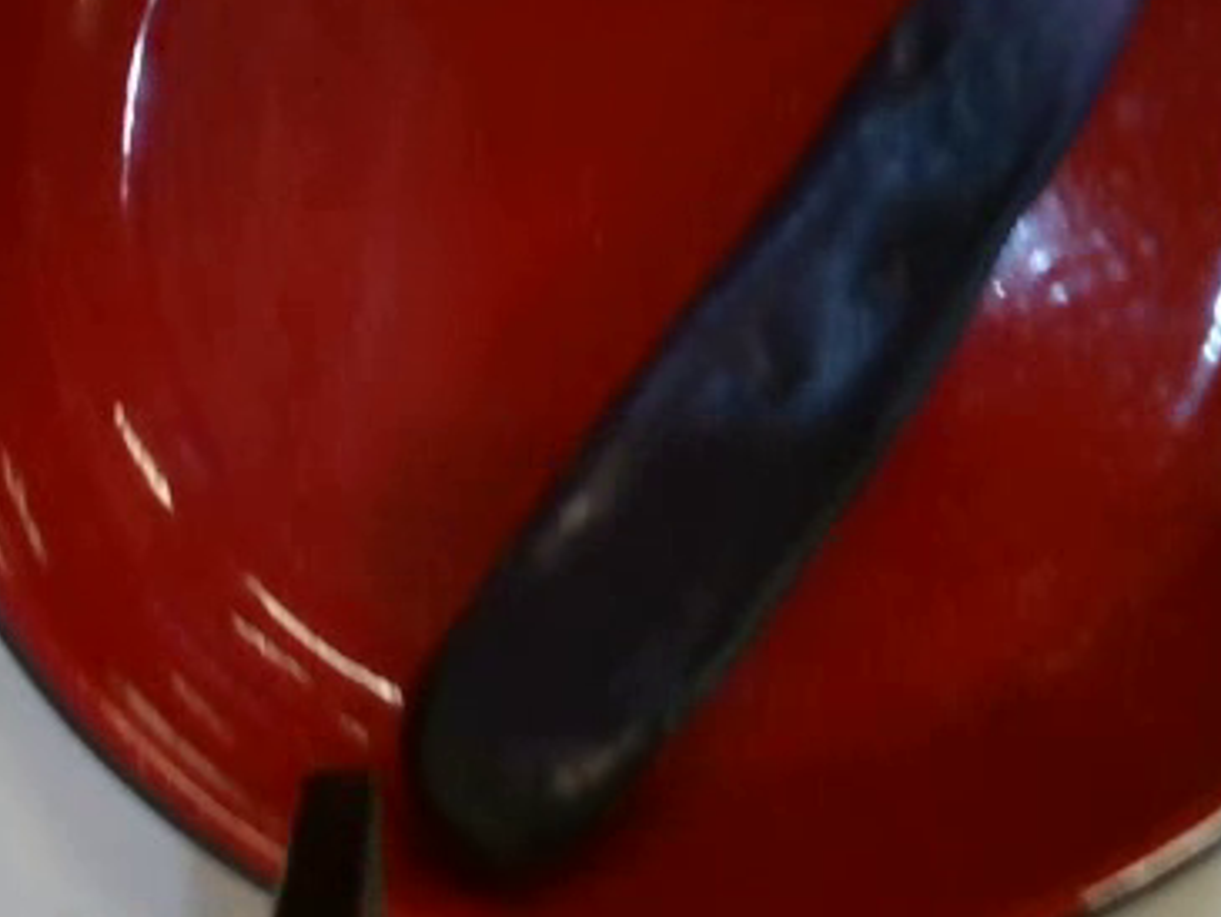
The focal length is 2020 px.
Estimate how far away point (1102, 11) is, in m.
0.28
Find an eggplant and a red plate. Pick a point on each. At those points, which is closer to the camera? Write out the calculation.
Eggplant: pixel (734, 450), depth: about 28.7 cm
Red plate: pixel (356, 35), depth: about 32.7 cm
Depths: 28.7 < 32.7
Closer to the camera: eggplant
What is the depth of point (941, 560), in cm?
31.4
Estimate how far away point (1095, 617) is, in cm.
30.9
